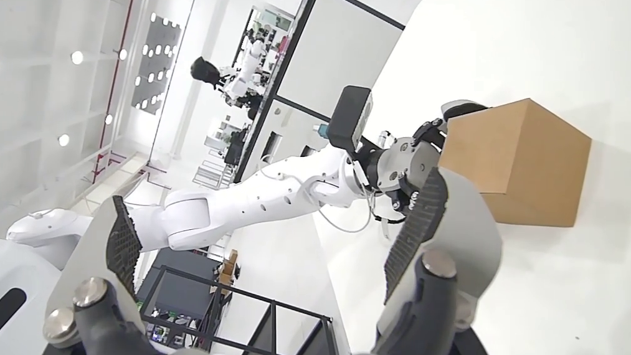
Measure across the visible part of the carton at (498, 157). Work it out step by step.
Physical size ≈ 11.4 cm
Endpoints: (445, 146), (585, 176)
Size in the image = √((585 − 445)² + (176 − 146)²) = 143 px
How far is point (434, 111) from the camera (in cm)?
47.5
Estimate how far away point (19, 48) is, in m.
4.04
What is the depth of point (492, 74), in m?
0.38
